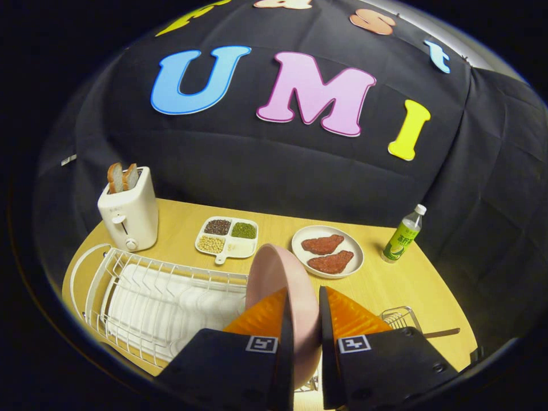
Of the two, the surface at (375, 218) and the green-labelled bottle seen at (405, 235), which is closest to the camera? the green-labelled bottle seen at (405, 235)
Please report how much more distance separates the camera from the surface at (224, 149) than from the surface at (398, 324). 28.4cm
How much more remote from the camera is the surface at (407, 191) than the surface at (216, 151)? 14.8cm
Along the viewing direction, how far away is the surface at (258, 127)? 49.2cm
Could you estimate how far the surface at (335, 302) is from the camera? 10.5cm
Distance of the surface at (375, 218) relative to the green-labelled bottle seen at (405, 235)? 35.4cm
